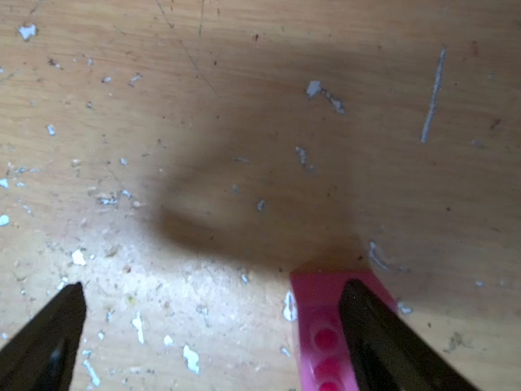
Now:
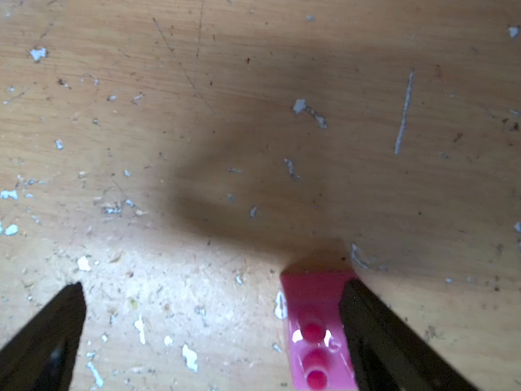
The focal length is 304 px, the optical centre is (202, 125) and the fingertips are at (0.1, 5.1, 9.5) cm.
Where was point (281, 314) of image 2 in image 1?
[290, 316]
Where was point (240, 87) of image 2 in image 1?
[247, 67]
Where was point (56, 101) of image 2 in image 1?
[47, 83]
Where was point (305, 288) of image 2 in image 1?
[317, 288]
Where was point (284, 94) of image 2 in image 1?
[297, 75]
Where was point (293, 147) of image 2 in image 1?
[306, 134]
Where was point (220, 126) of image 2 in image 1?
[225, 111]
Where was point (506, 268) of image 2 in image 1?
out of view
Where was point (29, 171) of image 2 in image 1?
[20, 158]
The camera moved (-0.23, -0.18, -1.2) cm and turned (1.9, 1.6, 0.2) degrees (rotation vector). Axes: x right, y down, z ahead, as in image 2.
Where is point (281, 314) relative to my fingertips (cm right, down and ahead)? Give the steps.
In image 1: (290, 316)
Lens distortion: small
Without the rotation = (290, 316) rotated by (-1.9, -1.6, -0.2) degrees = (283, 328)
Disparity in y = 328 − 314 = 14 px
Pixels from centre = 328 − 125 = 203 px
Depth = (focal length × move down − pixels from centre × move ahead) ÷ disparity = (304 × (-0.18) − 203 × (-1.2)) ÷ 14 = (-54.72 − (-243.6)) ÷ 14 = 188.88 ÷ 14 = 13.5 cm
Right of the camera ≈ 3.5 cm
Down from the camera ≈ 7.8 cm
From the fingertips = (right, down, depth) − fingertips = (3.5, 7.8, 13.5) − (0.1, 5.1, 9.5) = (3.4, 2.7, 4.0) cm
Between the fingers? no
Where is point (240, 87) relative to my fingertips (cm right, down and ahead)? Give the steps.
In image 1: (247, 67)
Lens distortion: small, but non-square pixels can throw off triangulation
Depth by eye ≈ 13.0 cm
Right of the camera = (x − centre x) × depth ÷ focal length = (240 − 202) × 13.0 ÷ 304 = 1.6 cm
Down from the camera = (y − centre y) × depth ÷ focal length = (87 − 125) × 13.0 ÷ 304 = -1.6 cm
From the fingertips = (right, down, depth) − fingertips = (1.6, -1.6, 13.0) − (0.1, 5.1, 9.5) = (1.5, -6.7, 3.5) cm
Between the fingers? no
